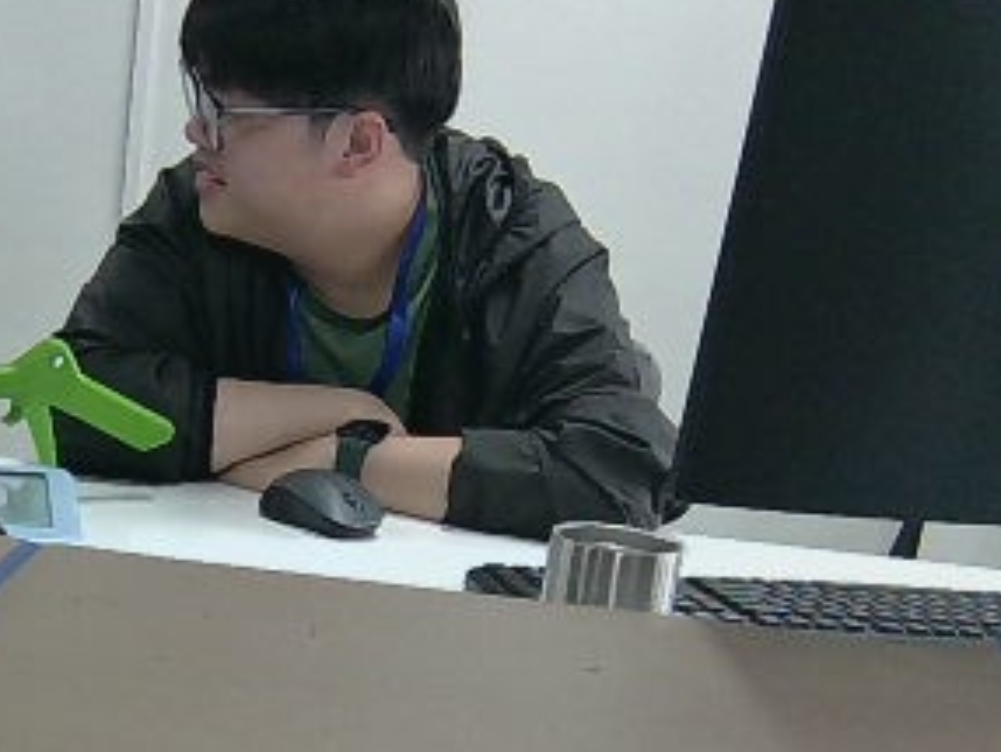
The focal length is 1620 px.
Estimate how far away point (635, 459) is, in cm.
125.3
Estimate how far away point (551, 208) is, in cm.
132.2
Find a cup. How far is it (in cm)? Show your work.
Position in the image: (603, 564)
Endpoints: (547, 559), (676, 572)
Span in pixels = √((676 - 547)² + (572 - 559)²) = 130 px
Physical span ≈ 5.5 cm
Depth = focal length · physical span / span in pixels = 1620 · 5.5 / 130 = 68.5 cm
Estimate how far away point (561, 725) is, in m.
0.521
